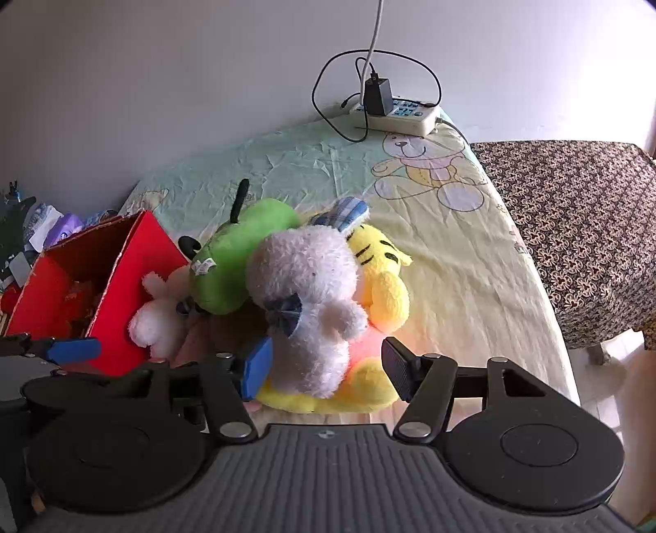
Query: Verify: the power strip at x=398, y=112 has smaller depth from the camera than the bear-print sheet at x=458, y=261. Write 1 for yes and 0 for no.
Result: 0
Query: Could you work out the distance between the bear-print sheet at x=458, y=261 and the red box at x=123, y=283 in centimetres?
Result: Approx. 35.0 cm
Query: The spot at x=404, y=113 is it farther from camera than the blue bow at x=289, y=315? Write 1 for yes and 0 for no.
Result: 1
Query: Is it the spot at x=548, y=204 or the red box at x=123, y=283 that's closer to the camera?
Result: The red box at x=123, y=283
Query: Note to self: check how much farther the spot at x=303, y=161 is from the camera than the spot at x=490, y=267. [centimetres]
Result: Approx. 21.2 cm
